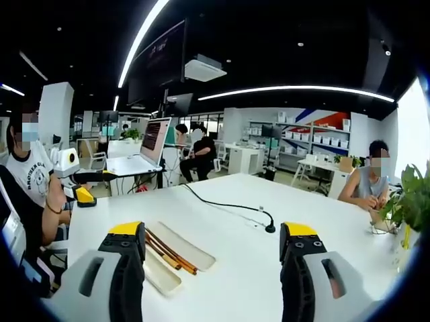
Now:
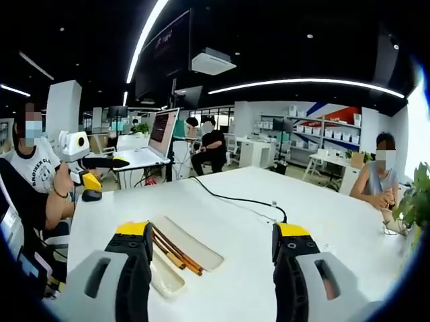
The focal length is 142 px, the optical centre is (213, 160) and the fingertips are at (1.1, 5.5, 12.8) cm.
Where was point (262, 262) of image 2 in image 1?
[253, 264]
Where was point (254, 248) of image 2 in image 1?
[243, 250]
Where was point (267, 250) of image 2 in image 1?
[256, 252]
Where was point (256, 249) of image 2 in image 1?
[246, 251]
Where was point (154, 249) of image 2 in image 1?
[150, 251]
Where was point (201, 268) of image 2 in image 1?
[196, 268]
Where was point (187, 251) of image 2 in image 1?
[181, 254]
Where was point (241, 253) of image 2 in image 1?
[232, 254]
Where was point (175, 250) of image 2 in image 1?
[170, 252]
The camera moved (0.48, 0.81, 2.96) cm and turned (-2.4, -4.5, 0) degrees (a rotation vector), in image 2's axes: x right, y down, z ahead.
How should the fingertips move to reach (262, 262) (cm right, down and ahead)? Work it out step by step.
Same point in image 1: (253, 264)
Lens distortion: too large to triangulate
Estimated depth ≈ 25.0 cm
Right of the camera ≈ 11.2 cm
Down from the camera ≈ 23.6 cm
Offset = (right, down, depth) - fingertips = (11.2, 23.6, 25.0) - (1.1, 5.5, 12.8) = (10.1, 18.1, 12.2) cm
Is that point where the fingertips would close? no
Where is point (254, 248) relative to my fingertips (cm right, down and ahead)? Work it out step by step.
Same point in image 1: (243, 250)
Lens distortion: too large to triangulate
Estimated depth ≈ 29.8 cm
Right of the camera ≈ 10.3 cm
Down from the camera ≈ 22.3 cm
Offset = (right, down, depth) - fingertips = (10.3, 22.3, 29.8) - (1.1, 5.5, 12.8) = (9.2, 16.8, 17.0) cm
Is that point where the fingertips would close? no
